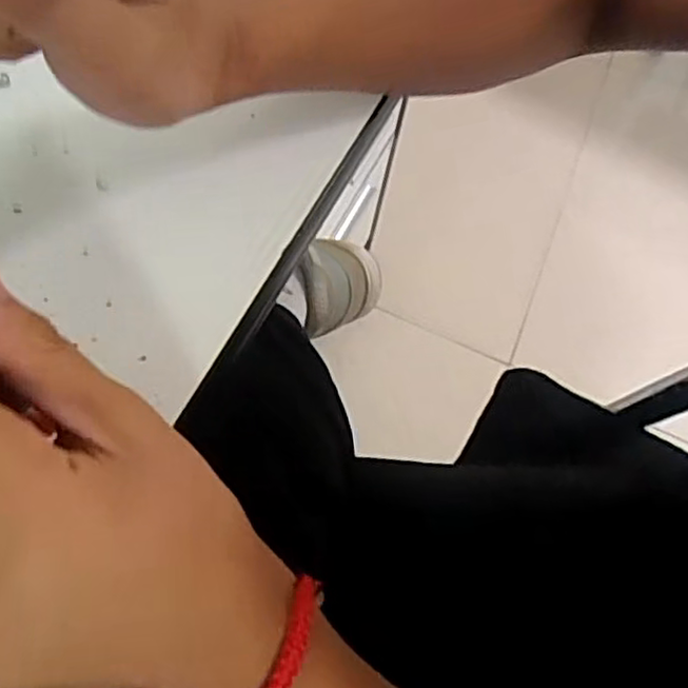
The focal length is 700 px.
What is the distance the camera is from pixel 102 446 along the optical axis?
0.182 metres

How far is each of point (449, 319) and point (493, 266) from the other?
0.131 metres

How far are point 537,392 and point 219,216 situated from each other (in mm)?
393

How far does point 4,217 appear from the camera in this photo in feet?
0.911

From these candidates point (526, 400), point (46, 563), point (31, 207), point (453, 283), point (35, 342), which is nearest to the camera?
point (46, 563)

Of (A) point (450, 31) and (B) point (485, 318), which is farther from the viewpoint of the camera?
(B) point (485, 318)

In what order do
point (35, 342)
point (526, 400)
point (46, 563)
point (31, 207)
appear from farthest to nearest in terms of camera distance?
point (526, 400) > point (31, 207) > point (35, 342) > point (46, 563)

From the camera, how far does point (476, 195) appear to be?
1.316 metres

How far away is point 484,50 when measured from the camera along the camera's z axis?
32.7 cm

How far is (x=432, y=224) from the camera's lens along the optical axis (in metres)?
1.334

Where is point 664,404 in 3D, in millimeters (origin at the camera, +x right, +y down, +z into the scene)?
(234, 38, 580)

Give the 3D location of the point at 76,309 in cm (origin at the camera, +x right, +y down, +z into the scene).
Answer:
(-10.6, -1.4, 26.3)

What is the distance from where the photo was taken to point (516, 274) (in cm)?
136.8

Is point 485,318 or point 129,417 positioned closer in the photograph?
point 129,417

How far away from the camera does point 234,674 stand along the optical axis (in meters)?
0.207

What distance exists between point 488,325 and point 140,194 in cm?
114.5

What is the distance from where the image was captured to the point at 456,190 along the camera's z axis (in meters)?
1.310

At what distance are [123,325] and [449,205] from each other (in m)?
1.125

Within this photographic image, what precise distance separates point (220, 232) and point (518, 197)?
3.676ft

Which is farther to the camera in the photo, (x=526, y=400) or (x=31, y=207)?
(x=526, y=400)

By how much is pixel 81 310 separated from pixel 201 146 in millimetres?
96

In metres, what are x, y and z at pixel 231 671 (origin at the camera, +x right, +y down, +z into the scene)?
(-0.033, 0.088, 0.206)

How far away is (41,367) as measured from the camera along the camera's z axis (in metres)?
0.176
